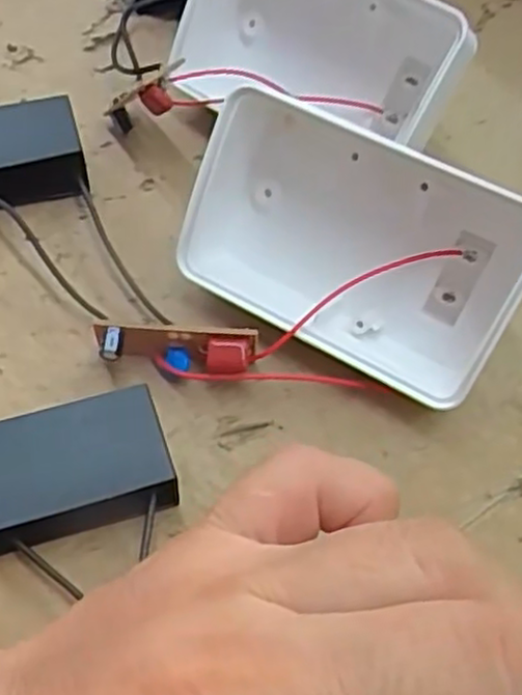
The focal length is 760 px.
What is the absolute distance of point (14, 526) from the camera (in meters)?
0.171

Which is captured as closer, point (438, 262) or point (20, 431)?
point (20, 431)

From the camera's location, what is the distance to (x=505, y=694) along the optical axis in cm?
9.4

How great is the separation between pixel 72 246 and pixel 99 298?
0.91 inches

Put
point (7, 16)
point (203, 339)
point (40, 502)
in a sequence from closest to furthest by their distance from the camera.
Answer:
point (40, 502) < point (203, 339) < point (7, 16)

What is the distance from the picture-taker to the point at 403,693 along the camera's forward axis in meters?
0.094

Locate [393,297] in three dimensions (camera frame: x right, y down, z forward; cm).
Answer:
(3.8, -1.4, 22.0)

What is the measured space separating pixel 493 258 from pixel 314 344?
0.052 metres

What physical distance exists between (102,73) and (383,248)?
5.60 inches

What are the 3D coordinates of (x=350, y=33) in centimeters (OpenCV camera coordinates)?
(2.8, -10.0, 25.1)

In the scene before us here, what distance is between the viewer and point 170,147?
0.871 ft

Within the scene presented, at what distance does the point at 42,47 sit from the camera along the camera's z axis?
0.964 feet

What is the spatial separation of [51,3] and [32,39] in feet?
0.086

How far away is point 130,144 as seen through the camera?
0.267 metres

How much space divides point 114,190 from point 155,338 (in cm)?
7.1

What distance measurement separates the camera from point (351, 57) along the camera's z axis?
0.259 meters

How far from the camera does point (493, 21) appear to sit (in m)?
0.310

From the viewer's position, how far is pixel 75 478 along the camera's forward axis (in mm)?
177

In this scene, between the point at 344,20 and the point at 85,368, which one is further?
the point at 344,20

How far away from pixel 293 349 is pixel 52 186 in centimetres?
9.8

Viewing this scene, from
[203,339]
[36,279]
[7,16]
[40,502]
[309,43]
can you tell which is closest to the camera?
[40,502]

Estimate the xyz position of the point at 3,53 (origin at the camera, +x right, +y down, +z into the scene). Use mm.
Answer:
(-99, -113, 293)

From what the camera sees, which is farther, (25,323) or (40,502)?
(25,323)
